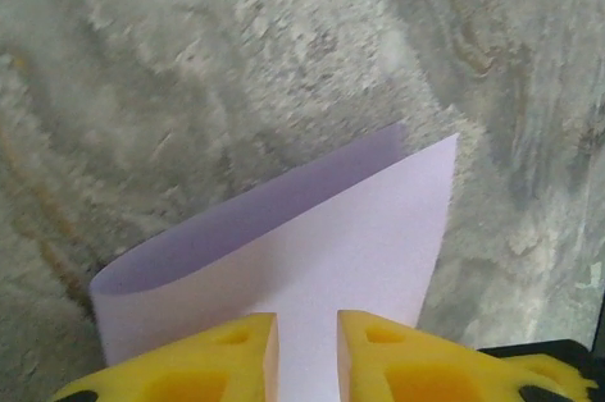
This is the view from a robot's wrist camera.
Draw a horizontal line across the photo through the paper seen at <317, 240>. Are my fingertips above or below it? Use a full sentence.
The fingertips appear below the paper seen at <317, 240> in the photo.
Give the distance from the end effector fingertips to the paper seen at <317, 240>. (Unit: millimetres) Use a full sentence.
The paper seen at <317, 240> is located 37 millimeters from the end effector's fingertips.
